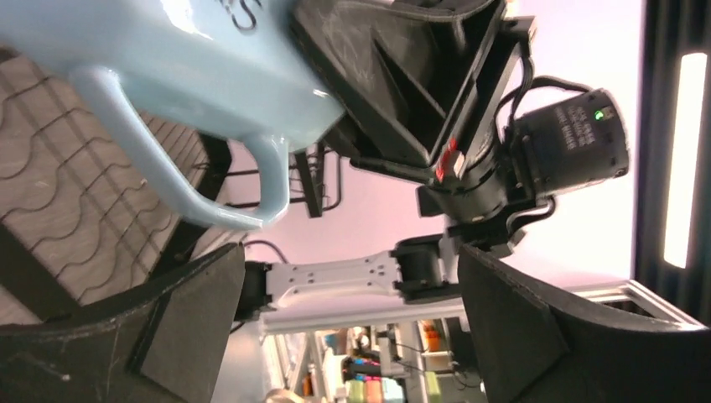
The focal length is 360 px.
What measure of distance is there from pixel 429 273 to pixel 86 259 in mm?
406

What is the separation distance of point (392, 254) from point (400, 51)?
0.425 m

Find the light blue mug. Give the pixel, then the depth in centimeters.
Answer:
[193, 75], 10.0 centimeters

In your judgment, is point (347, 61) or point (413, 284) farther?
point (413, 284)

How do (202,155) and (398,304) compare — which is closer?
(202,155)

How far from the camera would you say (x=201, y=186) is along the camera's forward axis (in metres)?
0.618

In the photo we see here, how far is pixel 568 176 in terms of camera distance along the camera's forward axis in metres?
0.219

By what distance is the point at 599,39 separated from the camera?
74.3 cm

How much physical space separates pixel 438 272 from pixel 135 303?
18.31 inches

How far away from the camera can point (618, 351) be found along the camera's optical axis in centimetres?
5.7

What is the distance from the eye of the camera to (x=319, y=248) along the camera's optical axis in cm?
89.1

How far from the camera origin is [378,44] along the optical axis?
12.8 centimetres

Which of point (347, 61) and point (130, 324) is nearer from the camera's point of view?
point (130, 324)

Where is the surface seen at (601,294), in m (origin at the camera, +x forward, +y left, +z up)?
(0.870, -0.598, -0.219)

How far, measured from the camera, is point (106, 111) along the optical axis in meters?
0.097

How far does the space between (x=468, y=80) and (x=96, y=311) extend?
0.155m

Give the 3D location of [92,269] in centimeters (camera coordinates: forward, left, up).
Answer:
(37.6, 27.5, -6.9)

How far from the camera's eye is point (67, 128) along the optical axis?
0.365 meters
